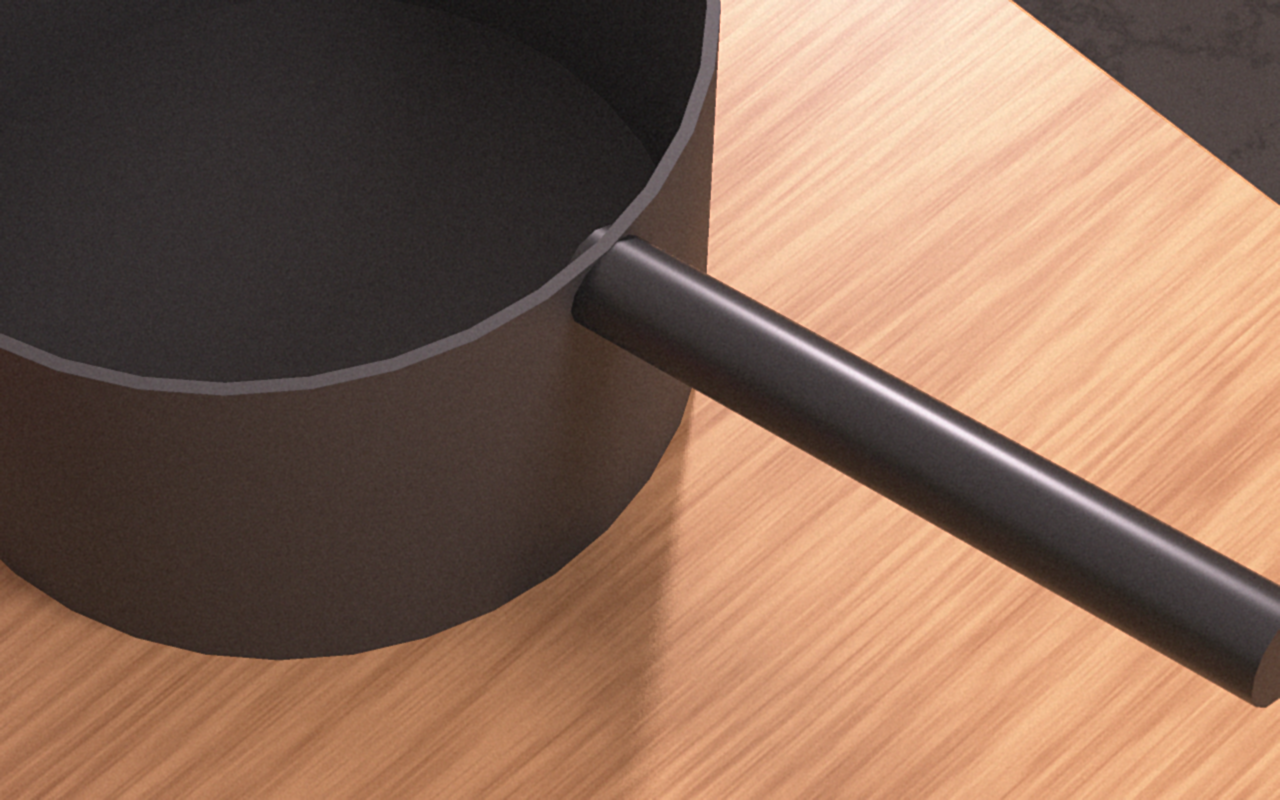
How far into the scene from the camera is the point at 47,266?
88.0 cm

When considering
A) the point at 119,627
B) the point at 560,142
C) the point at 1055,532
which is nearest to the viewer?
the point at 1055,532

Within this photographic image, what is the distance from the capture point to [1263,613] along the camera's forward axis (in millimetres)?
662

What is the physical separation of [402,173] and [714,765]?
178mm

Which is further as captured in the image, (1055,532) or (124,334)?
(124,334)

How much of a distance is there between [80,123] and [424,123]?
3.37 inches

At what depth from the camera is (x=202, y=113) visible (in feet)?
2.967

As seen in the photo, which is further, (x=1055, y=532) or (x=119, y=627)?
(x=119, y=627)

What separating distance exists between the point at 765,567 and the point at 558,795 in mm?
75

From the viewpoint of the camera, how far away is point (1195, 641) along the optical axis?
0.667 metres

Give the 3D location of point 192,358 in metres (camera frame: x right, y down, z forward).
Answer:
(-0.107, -0.010, 0.864)

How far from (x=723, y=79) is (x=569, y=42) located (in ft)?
0.136

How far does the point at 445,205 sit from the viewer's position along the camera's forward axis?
88.8 centimetres

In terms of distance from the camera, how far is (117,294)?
2.870 feet

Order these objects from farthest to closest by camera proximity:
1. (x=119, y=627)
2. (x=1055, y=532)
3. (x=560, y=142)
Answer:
(x=560, y=142), (x=119, y=627), (x=1055, y=532)

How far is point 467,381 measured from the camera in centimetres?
74.4

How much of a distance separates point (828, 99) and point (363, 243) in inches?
4.86

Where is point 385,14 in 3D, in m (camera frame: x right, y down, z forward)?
(-0.065, -0.098, 0.921)

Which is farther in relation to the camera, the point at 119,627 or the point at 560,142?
the point at 560,142

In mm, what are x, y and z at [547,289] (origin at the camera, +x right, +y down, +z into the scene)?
(-19, -23, 739)

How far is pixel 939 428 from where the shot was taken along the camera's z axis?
0.701 meters

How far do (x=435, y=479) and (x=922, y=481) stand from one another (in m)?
0.121

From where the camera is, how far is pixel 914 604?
830 millimetres
